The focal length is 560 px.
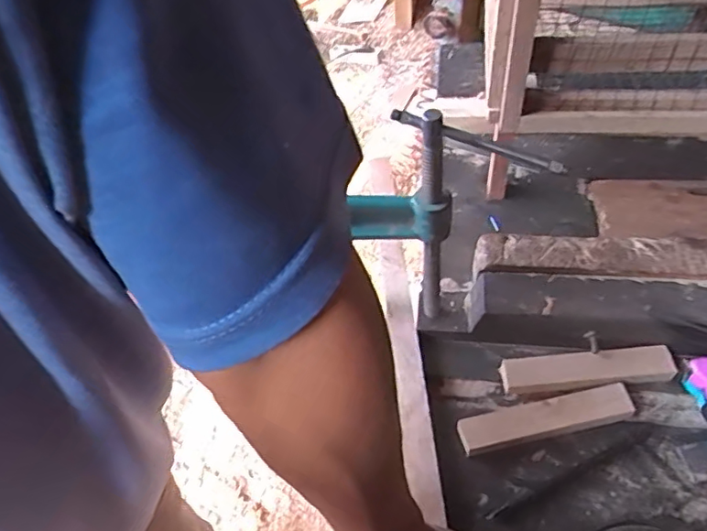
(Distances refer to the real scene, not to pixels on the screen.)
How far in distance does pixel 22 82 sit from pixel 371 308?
143mm

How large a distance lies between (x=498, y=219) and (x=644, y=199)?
15.4 cm

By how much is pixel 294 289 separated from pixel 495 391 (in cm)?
33.4

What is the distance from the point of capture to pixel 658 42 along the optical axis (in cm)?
44.2

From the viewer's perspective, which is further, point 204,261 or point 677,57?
point 677,57

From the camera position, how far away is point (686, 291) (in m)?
0.457

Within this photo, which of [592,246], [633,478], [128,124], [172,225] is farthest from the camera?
[592,246]

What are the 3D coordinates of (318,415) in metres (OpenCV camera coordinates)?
(-0.014, 0.061, 0.231)

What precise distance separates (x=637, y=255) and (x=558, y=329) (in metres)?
0.092

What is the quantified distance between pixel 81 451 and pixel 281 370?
0.137 m

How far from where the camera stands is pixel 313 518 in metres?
1.091

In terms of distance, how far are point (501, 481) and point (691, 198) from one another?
361 millimetres

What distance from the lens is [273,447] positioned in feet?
0.832

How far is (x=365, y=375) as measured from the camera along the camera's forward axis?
0.772 ft

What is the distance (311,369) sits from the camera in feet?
0.709

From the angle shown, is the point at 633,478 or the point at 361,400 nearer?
the point at 361,400

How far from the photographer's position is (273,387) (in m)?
0.218

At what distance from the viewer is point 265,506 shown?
1.111 m

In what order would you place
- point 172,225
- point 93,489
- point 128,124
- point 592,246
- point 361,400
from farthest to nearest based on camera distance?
point 592,246
point 93,489
point 361,400
point 172,225
point 128,124

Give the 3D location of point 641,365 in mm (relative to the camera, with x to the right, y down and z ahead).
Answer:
(233, 81, 455)

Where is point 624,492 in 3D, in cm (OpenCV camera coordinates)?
(19.9, 16.7, 41.4)

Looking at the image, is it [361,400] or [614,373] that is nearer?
[361,400]

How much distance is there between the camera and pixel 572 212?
1.908 feet
